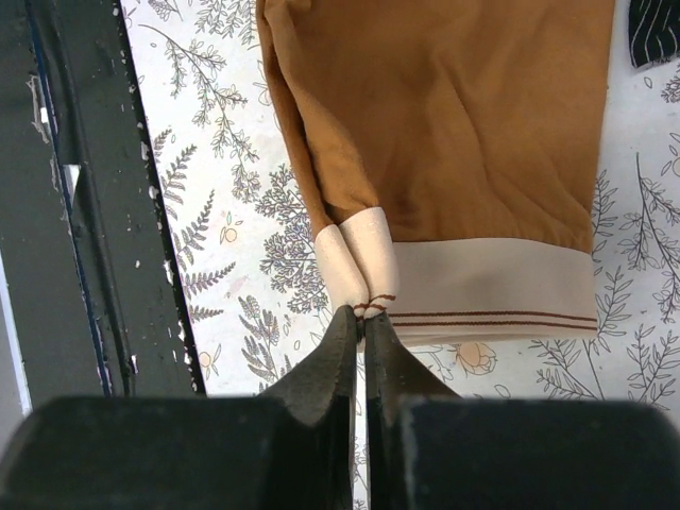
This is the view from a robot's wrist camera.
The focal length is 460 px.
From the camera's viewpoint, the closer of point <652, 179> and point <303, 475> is point <303, 475>.
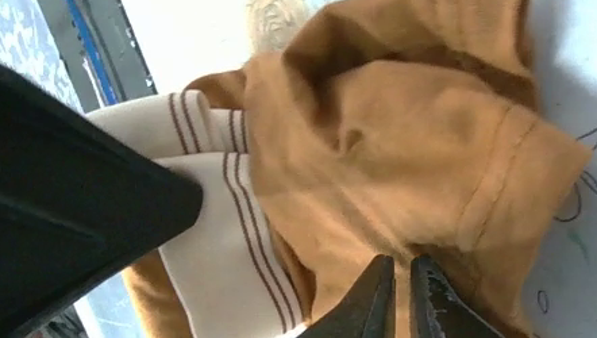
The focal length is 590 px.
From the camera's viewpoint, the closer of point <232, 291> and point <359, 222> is point <359, 222>.
